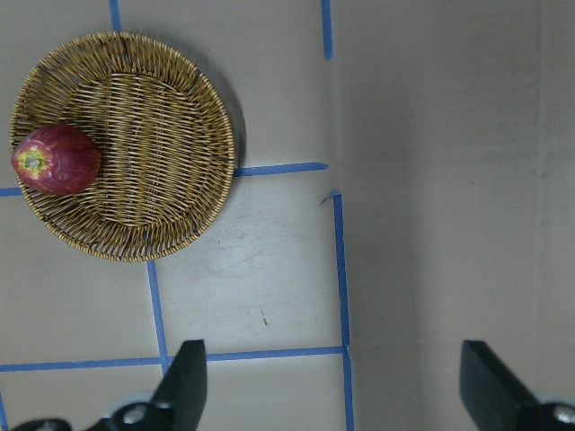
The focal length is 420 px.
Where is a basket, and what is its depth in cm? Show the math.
Position in the image: (143, 135)
Endpoints: (100, 32), (145, 260)
Span in pixels = √((145 - 100)² + (260 - 32)²) = 232 px
True span ≈ 25.4 cm
Distance from the camera = focal length · true span / span in pixels = 420 · 25.4 / 232 = 46.0 cm
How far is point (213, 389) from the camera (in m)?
0.565
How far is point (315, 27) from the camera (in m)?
0.470
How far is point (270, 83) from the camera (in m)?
0.484
